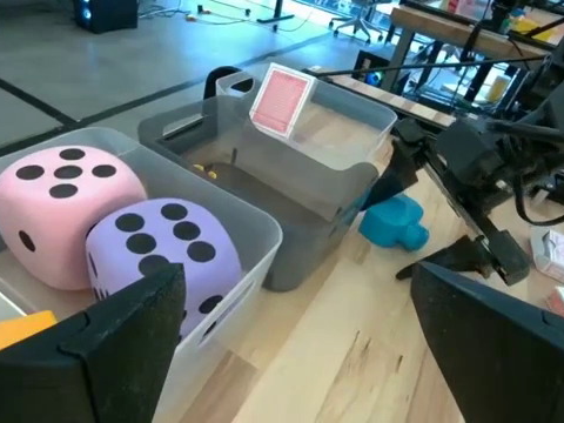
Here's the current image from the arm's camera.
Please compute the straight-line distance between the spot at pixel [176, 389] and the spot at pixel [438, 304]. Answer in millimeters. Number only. 198
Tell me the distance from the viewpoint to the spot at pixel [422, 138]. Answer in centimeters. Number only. 38.5
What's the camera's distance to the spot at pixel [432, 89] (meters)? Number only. 2.807
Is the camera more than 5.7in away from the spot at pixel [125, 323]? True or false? false
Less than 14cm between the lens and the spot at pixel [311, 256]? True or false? false
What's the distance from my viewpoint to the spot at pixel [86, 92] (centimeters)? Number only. 233.0
